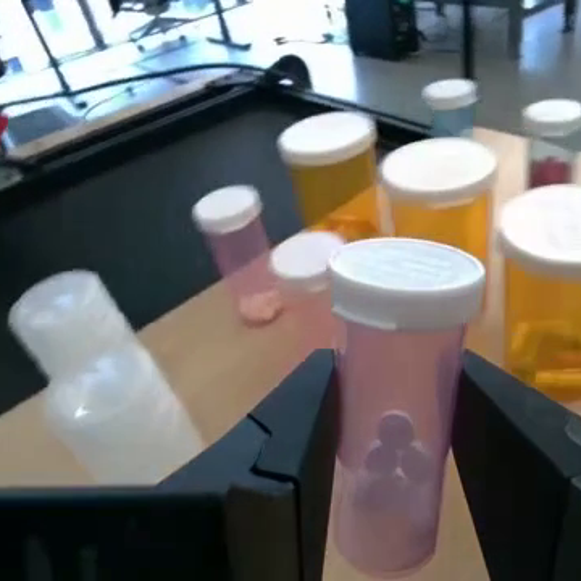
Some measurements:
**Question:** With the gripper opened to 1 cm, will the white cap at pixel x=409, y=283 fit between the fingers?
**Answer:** no

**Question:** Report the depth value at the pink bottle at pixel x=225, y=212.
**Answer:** The pink bottle at pixel x=225, y=212 sits about 22.4 cm away.

